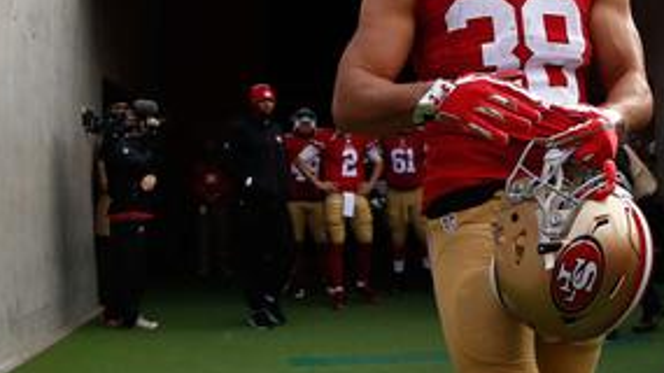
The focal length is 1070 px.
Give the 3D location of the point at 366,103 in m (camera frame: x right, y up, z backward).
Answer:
(0.08, 0.20, -2.53)

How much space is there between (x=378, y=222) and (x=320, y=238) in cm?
217

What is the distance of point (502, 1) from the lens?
8.60 feet

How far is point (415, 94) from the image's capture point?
95.9 inches

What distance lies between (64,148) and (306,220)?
295 cm

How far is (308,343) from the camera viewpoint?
843 centimetres

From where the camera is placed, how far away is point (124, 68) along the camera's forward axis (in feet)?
43.1

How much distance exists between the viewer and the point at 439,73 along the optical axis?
2.70 m

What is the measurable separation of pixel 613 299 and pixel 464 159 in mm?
574

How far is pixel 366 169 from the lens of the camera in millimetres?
11999

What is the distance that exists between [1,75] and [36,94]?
906mm

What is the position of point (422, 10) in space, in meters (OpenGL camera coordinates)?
(0.23, 0.45, -2.70)

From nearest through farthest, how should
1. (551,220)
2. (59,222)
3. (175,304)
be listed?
(551,220) < (59,222) < (175,304)

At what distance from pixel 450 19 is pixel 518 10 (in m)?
0.17

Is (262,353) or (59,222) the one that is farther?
(59,222)

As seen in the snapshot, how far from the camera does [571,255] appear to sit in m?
2.11

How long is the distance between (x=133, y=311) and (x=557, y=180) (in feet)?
26.0

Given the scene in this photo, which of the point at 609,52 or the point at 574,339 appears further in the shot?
the point at 609,52

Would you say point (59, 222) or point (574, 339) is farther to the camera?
point (59, 222)

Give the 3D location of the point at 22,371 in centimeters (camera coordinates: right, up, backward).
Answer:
(-207, -125, -764)

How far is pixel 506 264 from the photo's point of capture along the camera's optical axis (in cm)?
224

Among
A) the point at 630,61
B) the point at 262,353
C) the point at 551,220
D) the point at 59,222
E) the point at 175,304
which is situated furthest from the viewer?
the point at 175,304

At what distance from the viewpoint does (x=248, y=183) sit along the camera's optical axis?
9.85 meters
